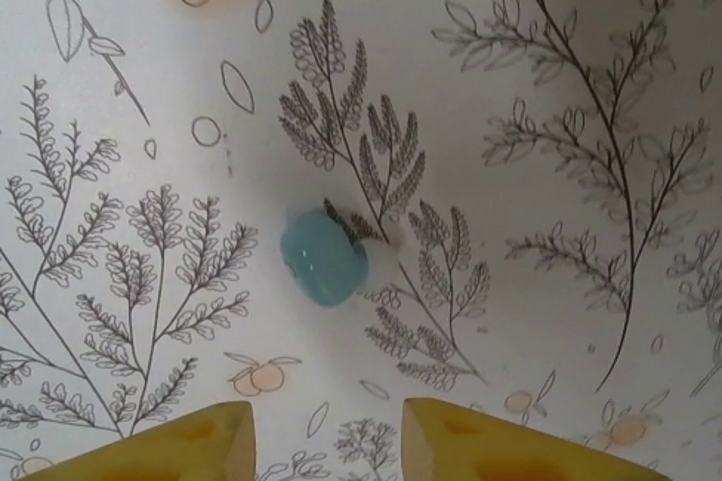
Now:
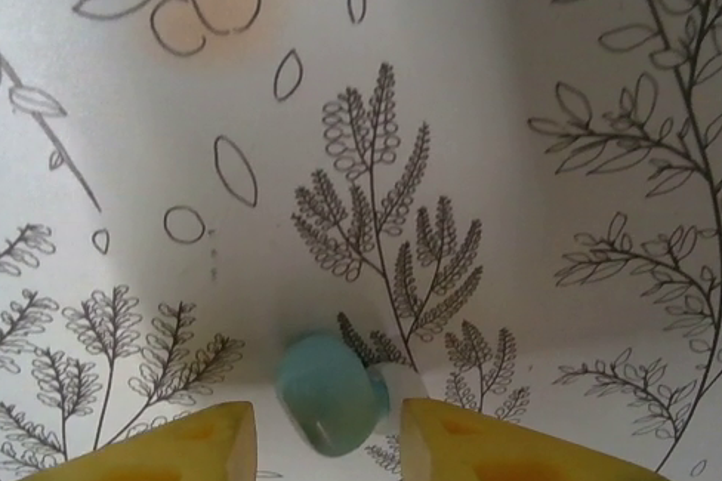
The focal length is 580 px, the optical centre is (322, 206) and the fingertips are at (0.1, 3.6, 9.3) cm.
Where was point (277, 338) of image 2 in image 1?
[281, 222]
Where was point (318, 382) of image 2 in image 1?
[317, 256]
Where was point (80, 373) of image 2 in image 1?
[140, 265]
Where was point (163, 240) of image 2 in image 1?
[192, 144]
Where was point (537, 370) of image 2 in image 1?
[489, 246]
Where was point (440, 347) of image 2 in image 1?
[406, 226]
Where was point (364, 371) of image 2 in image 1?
[350, 246]
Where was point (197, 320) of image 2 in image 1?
[221, 211]
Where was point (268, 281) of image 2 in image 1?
[269, 174]
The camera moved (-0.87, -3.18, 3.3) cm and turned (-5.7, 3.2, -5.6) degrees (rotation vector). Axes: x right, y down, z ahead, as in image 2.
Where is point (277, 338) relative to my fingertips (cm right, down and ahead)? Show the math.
In image 1: (281, 222)
Lens distortion: small
Corrected for the turn = (281, 222) rotated by (5.7, -3.2, 5.6) degrees = (250, 159)
Shift in y = 159 − 338 = -179 px
Pixels from centre = 159 − 206 = -47 px
Depth = (focal length × move down − pixels from centre × move ahead) ÷ shift = (580 × (-3.18) − (-47) × 3.3) ÷ (-179) = (-1844.4 − (-155.1)) ÷ (-179) = -1689.3 ÷ (-179) = 9.4 cm
Right of the camera = (x − centre x) × depth ÷ focal length = (277 − 322) × 9.4 ÷ 580 = -0.7 cm
Down from the camera = (y − centre y) × depth ÷ focal length = (338 − 206) × 9.4 ÷ 580 = 2.1 cm
From the fingertips = (right, down, depth) − fingertips = (-0.7, 2.1, 9.4) − (0.1, 3.6, 9.3) = (-0.8, -1.5, 0.1) cm
Between the fingers? maybe
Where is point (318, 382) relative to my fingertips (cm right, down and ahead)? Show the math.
In image 1: (317, 256)
Lens distortion: small
Corrected for the turn = (317, 256) rotated by (5.7, -3.2, 5.6) degrees = (283, 196)
Shift in y = 196 − 382 = -186 px
Pixels from centre = 196 − 206 = -10 px
Depth = (focal length × move down − pixels from centre × move ahead) ÷ shift = (580 × (-3.18) − (-10) × 3.3) ÷ (-186) = (-1844.4 − (-33)) ÷ (-186) = -1811.4 ÷ (-186) = 9.7 cm
Right of the camera = (x − centre x) × depth ÷ focal length = (318 − 322) × 9.7 ÷ 580 = -0.1 cm
Down from the camera = (y − centre y) × depth ÷ focal length = (382 − 206) × 9.7 ÷ 580 = 2.9 cm
From the fingertips = (right, down, depth) − fingertips = (-0.1, 2.9, 9.7) − (0.1, 3.6, 9.3) = (-0.2, -0.7, 0.4) cm
Between the fingers? maybe
